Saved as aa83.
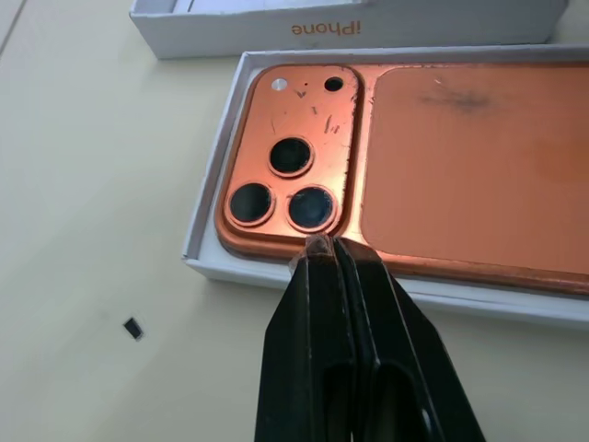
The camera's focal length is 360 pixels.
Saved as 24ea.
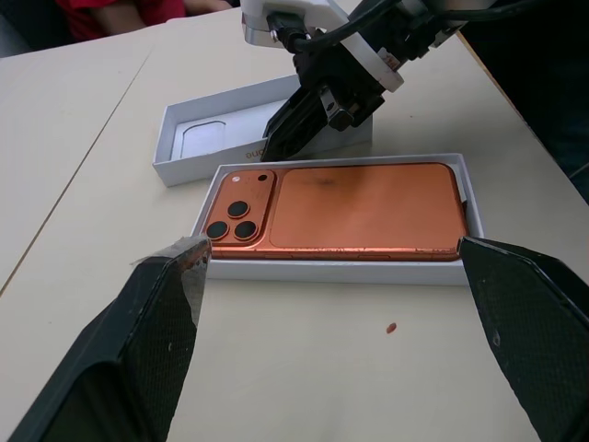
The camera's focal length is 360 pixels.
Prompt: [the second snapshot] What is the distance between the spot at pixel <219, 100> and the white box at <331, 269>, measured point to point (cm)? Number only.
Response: 22.9

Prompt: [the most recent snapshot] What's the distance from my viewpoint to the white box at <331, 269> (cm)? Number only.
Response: 20.1

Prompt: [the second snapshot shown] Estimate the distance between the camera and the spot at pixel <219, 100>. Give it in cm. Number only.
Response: 35.2

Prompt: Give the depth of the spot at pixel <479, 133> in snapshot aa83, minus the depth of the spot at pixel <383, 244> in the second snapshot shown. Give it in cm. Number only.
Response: -8.1

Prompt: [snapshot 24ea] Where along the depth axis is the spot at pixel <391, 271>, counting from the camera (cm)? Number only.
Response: 19.3

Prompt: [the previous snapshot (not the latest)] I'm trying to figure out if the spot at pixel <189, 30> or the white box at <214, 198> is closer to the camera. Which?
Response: white box at <214, 198>

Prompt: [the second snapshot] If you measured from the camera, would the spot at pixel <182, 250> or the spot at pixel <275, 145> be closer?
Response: spot at pixel <182, 250>

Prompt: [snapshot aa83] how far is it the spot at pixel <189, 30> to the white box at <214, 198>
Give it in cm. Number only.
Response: 9.0

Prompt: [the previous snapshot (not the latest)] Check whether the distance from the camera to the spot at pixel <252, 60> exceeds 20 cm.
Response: No.

